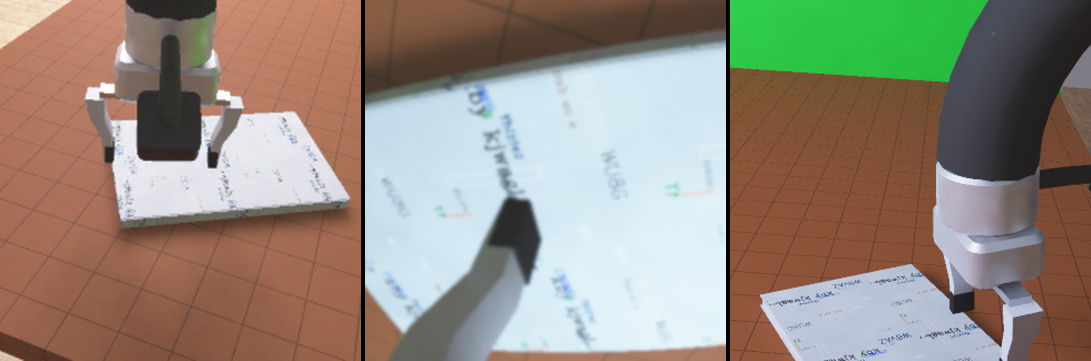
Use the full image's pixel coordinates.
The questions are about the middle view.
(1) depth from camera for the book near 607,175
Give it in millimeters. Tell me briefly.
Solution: Estimated at 172 mm.
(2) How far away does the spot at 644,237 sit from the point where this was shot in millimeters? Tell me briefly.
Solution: 187 mm, roughly.
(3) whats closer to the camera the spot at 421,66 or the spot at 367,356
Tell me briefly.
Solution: Pretty sure it's the spot at 421,66.
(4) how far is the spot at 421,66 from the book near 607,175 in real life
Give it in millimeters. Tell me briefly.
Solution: It's about 82 mm.
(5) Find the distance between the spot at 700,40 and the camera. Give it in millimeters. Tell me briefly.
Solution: It's about 138 mm away.
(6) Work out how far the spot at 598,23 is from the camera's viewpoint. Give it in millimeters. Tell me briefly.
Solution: It's 150 mm away.
